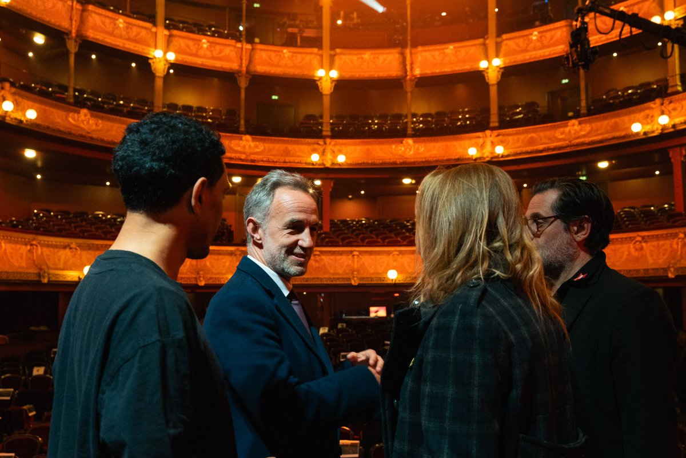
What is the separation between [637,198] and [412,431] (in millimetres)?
21648

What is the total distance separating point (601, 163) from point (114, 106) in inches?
611

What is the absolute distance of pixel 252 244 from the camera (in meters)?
2.30

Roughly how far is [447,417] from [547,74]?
905 inches

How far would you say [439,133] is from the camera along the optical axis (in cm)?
1956

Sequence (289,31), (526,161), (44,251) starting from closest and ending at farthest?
(44,251) < (526,161) < (289,31)

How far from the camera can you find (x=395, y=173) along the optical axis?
20.0 m

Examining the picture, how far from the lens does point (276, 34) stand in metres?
24.5

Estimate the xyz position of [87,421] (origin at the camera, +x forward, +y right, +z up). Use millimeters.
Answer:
(1178, -503, -378)

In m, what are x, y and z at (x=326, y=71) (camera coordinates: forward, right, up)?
(20.94, -0.57, 5.49)

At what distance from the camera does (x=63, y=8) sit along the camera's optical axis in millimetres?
17453

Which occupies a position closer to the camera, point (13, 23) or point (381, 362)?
point (381, 362)

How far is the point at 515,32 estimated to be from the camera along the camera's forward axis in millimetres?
19906

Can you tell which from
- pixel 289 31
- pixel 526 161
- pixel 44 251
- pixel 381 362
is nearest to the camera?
pixel 381 362

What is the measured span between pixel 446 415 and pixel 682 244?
14718mm

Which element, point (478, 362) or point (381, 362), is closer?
point (478, 362)

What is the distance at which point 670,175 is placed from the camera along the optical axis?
20.1 meters

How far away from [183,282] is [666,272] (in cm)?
1251

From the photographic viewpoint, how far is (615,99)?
18.4 m

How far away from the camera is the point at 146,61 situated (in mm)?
20359

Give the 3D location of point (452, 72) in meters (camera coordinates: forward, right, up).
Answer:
(20.78, 3.80, 5.41)

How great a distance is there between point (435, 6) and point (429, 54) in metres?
3.80

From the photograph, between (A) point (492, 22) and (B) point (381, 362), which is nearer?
(B) point (381, 362)
